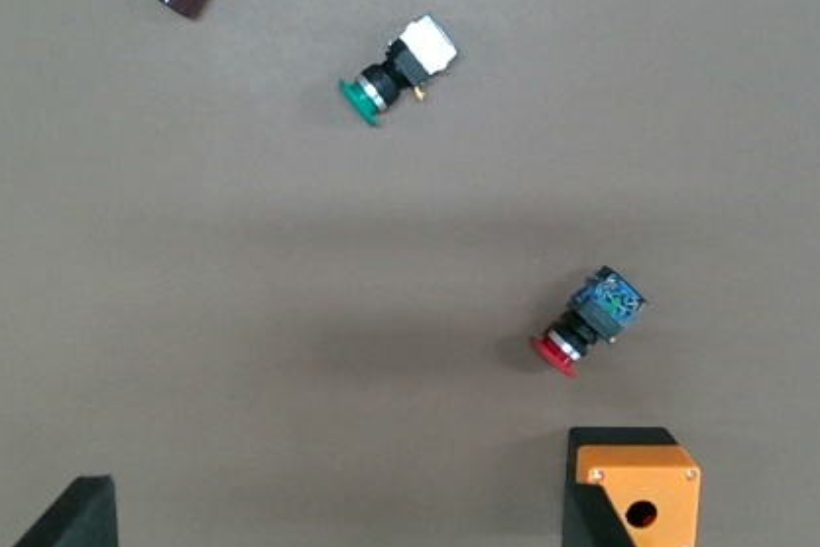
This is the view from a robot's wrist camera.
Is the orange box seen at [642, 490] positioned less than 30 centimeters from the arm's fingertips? no
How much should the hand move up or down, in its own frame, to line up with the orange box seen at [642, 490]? down 16.4 centimeters
